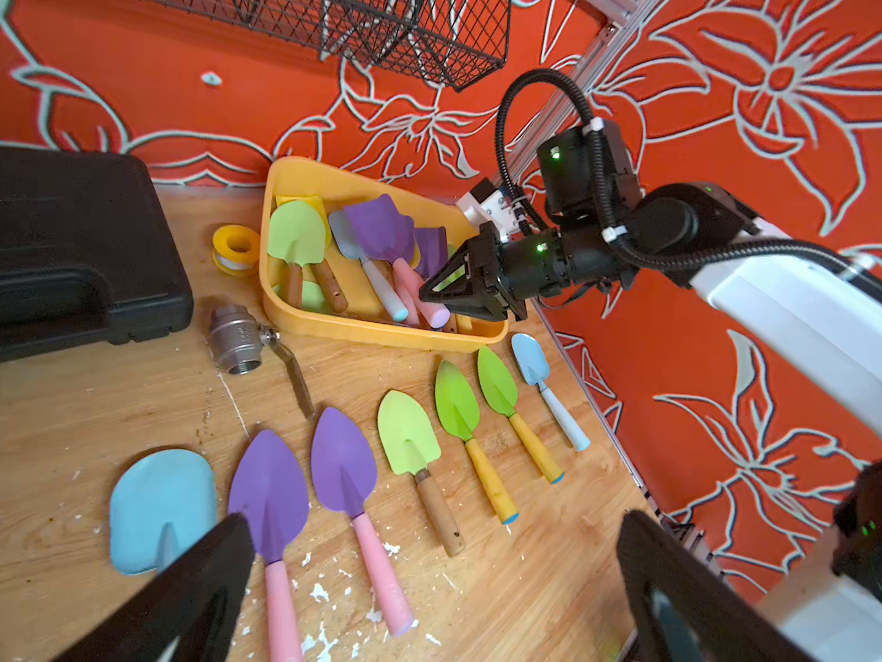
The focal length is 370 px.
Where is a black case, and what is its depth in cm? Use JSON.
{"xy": [10, 246], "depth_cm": 30.8}
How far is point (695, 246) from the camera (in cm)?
28.1
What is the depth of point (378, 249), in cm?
56.4
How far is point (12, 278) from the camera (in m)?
0.30
